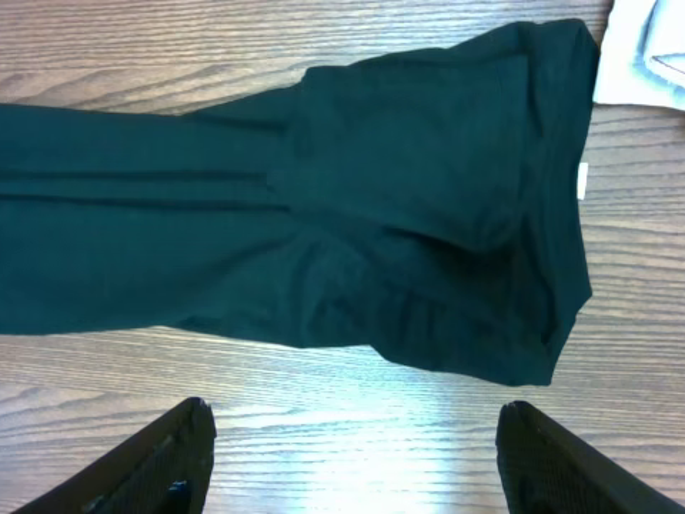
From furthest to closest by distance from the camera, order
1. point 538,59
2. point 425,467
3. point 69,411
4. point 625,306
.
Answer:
point 69,411, point 425,467, point 625,306, point 538,59

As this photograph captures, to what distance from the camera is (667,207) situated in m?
0.32

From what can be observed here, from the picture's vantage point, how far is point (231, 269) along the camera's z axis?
0.38m

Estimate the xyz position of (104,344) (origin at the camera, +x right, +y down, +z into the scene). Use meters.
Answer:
(-0.215, 0.079, 0.423)

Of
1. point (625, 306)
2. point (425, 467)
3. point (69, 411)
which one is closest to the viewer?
point (625, 306)

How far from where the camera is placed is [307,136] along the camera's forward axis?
0.35m

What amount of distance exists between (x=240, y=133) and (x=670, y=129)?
1.018ft

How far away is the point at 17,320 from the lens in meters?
0.42

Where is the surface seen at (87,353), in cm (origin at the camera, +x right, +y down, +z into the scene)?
(-23.3, 8.8, 42.7)

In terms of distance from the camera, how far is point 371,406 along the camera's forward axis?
384mm

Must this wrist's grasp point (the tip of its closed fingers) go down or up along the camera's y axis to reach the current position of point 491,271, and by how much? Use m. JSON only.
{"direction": "up", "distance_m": 0.023}

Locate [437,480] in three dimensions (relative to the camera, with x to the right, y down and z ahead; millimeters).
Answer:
(79, 186, 383)

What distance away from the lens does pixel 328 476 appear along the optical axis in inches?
15.76

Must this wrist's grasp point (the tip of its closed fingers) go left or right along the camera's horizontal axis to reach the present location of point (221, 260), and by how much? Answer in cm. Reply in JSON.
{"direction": "left", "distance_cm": 10.0}

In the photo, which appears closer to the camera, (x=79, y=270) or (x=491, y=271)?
(x=491, y=271)

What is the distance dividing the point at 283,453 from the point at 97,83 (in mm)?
352

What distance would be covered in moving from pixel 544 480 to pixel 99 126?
41.1 centimetres

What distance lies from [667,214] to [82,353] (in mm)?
497

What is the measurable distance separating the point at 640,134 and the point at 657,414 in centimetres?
20.9

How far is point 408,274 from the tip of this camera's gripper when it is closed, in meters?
0.26

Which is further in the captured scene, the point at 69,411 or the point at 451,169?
the point at 69,411

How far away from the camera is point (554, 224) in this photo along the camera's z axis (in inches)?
12.85

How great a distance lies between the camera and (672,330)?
13.07 inches

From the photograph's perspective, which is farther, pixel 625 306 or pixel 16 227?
pixel 16 227

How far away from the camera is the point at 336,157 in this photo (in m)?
0.35

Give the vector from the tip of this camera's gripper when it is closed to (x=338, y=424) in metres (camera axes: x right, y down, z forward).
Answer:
(-0.005, 0.107, 0.297)

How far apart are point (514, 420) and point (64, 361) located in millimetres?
457
